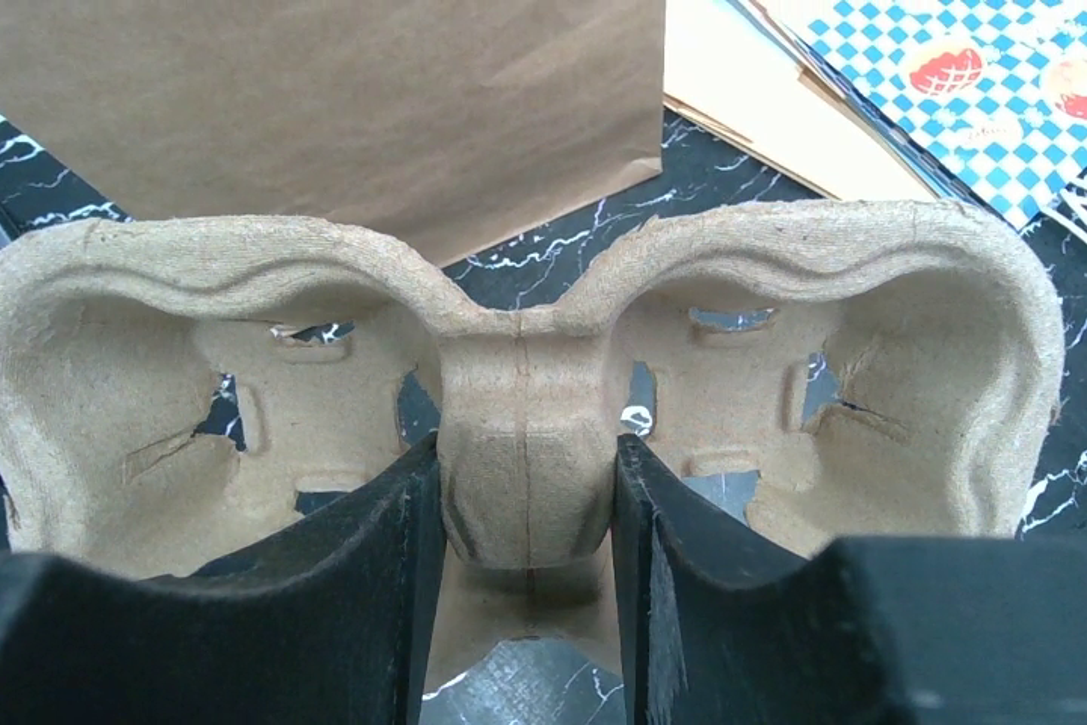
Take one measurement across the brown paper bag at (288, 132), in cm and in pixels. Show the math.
Real span ≈ 29.8 cm
Edges: (24, 132), (660, 132)
Apparent span = 660 - 24 = 636 px
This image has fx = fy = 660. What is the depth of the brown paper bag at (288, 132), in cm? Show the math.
Depth = focal length · real span / apparent span = 660 · 29.8 / 636 = 30.9 cm
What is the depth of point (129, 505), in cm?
13.8
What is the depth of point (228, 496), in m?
0.163
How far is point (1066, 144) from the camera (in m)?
0.378
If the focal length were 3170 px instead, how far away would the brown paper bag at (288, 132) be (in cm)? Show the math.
Depth = focal length · real span / apparent span = 3170 · 29.8 / 636 = 148.5 cm
